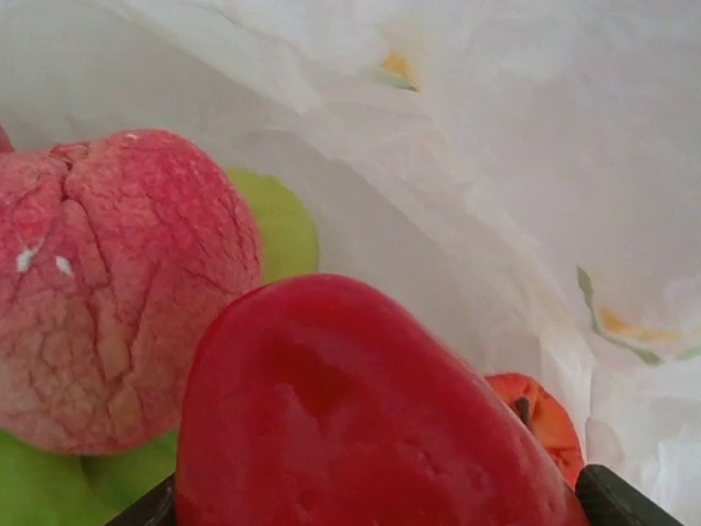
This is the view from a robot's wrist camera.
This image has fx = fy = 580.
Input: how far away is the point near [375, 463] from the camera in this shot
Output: about 7.3 cm
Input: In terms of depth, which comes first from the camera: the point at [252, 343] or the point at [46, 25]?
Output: the point at [252, 343]
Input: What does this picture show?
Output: It shows a smooth, glossy red object between the dark tips of your gripper, with a wrinkled pinkish-red round object, some green shapes and a small orange-red object on a whitish, crinkled surface.
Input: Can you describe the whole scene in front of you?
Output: A glossy red object fills the lower middle of your view, with your dark gripper tips at either side of it. To its left is a round, pinkish-red object with a cracked, wrinkled surface, next to bright green shapes, and to its right is a small orange-red object with a dark stem-like piece. The background is a pale, creased, sheet-like material with a few orange and green marks.
